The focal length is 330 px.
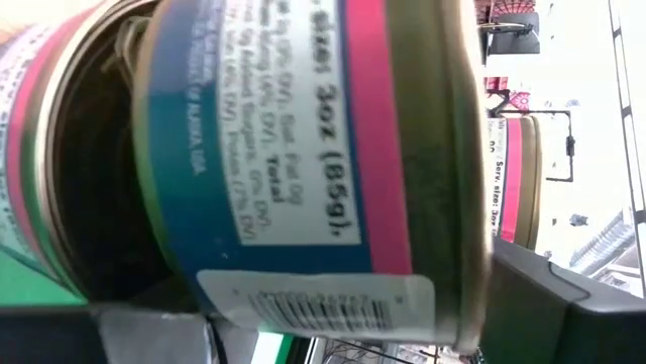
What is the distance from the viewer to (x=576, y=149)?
11.249ft

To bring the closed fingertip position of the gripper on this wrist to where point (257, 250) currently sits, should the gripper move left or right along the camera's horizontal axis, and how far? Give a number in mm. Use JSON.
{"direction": "left", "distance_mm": 24}

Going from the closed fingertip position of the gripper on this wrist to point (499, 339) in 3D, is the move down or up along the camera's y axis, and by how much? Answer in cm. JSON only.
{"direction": "down", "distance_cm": 1.9}

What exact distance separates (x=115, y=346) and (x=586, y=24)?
5.20m

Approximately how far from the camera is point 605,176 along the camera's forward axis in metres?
3.25

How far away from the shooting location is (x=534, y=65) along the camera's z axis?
12.560ft

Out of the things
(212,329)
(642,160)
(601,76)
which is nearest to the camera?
(212,329)

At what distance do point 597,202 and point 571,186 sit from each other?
0.837 feet

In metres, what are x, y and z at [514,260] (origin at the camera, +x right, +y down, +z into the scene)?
(0.044, 0.018, 0.075)

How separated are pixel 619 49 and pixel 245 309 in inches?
196.06

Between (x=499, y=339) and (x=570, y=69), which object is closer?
(x=499, y=339)

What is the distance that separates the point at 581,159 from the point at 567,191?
378mm

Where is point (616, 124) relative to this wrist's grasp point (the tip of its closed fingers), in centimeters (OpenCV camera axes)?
(302.7, -60.0, 324.3)

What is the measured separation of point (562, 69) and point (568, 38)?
0.41 meters

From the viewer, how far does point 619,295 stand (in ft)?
0.20

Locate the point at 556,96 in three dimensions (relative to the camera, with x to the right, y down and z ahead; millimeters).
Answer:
(2640, -952, 3654)

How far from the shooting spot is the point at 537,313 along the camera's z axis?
2.53 inches

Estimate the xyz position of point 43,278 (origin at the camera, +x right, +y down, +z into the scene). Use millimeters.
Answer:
(-106, 37, 123)

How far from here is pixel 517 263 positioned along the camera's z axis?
0.07 m

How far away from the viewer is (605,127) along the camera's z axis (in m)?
3.38

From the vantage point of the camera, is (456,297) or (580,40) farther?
(580,40)

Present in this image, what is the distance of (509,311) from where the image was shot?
73 mm

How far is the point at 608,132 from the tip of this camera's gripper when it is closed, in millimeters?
4418

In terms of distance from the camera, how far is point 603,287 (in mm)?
64

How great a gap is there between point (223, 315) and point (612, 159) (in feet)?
14.30

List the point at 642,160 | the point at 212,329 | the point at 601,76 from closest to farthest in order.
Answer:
the point at 212,329, the point at 642,160, the point at 601,76
